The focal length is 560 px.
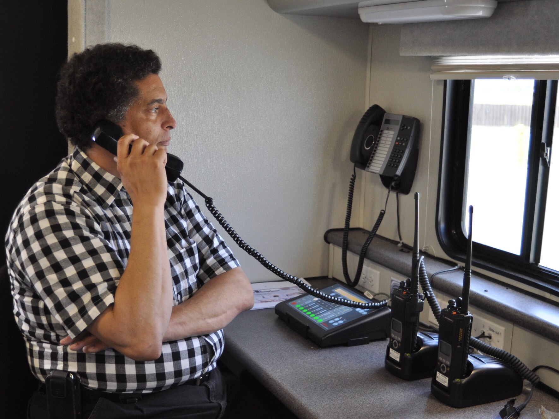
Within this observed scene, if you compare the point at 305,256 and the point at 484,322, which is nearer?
the point at 484,322

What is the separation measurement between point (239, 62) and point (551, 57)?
3.53 feet

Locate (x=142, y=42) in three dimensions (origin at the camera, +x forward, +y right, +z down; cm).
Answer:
(193, -48, -58)

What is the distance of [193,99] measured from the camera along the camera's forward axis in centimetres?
206

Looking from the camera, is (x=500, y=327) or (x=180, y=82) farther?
(x=180, y=82)

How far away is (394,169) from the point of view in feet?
6.82

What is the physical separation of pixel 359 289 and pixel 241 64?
1.00m

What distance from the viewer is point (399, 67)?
215 centimetres

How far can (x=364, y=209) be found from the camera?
7.92ft

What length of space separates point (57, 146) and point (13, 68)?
0.34m

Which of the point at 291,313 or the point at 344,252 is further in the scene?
the point at 344,252

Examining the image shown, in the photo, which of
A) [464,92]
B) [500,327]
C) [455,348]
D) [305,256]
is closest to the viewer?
[455,348]

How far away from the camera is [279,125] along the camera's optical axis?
7.29 ft

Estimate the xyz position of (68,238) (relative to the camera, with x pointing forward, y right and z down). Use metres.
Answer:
(1.27, -0.48, 0.07)

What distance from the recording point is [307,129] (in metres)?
2.28

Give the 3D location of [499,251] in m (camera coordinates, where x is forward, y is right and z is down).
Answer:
(1.85, 0.73, 0.14)

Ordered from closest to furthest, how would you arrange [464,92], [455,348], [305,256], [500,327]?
[455,348] < [500,327] < [464,92] < [305,256]

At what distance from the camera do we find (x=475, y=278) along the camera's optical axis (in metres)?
1.84

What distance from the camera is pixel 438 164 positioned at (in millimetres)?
2009

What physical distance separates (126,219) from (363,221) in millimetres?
1219

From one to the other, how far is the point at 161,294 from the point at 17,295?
0.38m

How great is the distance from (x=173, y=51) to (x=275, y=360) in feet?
3.72

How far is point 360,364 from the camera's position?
5.28ft
